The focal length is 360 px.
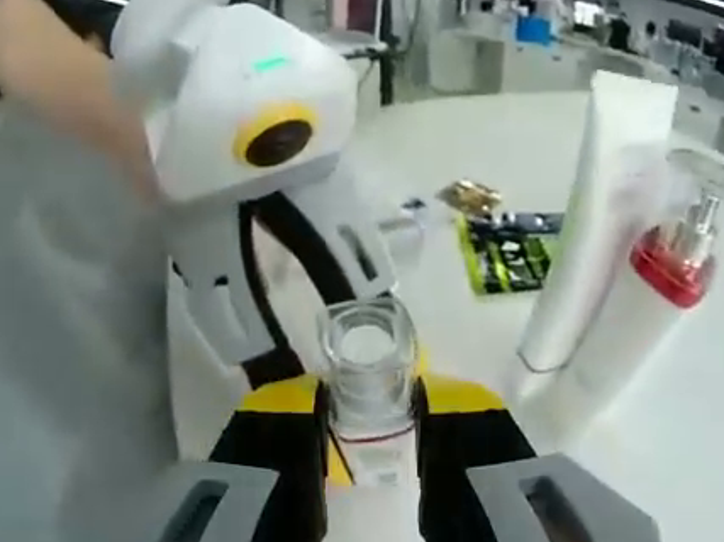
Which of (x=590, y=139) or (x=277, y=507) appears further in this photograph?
(x=590, y=139)

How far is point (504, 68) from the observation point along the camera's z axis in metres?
2.502

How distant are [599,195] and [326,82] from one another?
0.345ft

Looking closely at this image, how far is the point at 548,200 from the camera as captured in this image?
1.261ft

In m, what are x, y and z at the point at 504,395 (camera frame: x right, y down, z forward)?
(0.089, 0.082, 0.208)

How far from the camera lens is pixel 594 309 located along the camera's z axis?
14.3 centimetres

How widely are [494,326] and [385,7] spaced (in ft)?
2.082

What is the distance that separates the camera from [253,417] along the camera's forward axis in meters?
0.086

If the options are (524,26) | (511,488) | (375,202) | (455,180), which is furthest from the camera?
(524,26)

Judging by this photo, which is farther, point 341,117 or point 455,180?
point 455,180

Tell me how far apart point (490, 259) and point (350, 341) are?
0.237 m

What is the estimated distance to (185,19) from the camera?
82mm

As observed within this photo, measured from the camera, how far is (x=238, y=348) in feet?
0.429

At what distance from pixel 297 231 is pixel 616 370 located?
0.157 metres

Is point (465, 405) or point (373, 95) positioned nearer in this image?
point (465, 405)

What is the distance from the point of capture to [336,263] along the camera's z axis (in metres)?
0.153

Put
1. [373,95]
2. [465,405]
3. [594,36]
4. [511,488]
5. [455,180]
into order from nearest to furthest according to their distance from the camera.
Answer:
[511,488], [465,405], [455,180], [373,95], [594,36]

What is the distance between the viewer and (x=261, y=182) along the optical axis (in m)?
0.123

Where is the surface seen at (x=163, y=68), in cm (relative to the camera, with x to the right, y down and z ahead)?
(-6.3, -6.0, 8.6)

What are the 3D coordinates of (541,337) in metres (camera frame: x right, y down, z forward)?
(0.092, 0.037, 0.169)

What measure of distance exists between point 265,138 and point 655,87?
147mm

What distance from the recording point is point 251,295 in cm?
13.5

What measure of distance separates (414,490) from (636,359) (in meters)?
0.128
